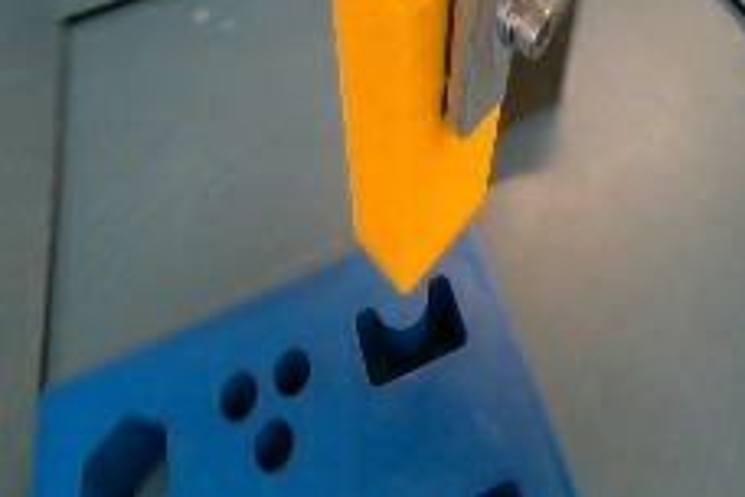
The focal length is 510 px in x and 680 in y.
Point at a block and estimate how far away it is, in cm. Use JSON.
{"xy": [354, 433], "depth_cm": 23.5}
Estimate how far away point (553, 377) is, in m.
0.29
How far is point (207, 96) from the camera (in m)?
0.41
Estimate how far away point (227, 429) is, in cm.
23.8
